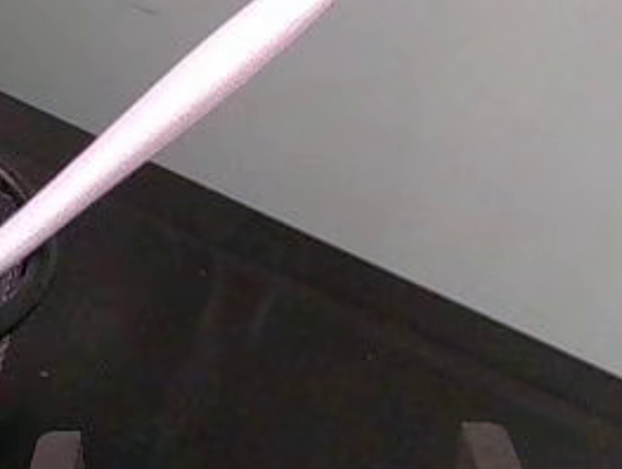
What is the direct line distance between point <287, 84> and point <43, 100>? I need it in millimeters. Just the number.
221
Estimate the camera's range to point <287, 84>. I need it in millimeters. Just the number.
739
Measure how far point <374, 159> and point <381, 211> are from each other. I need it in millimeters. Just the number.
47
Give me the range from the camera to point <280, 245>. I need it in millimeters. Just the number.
428
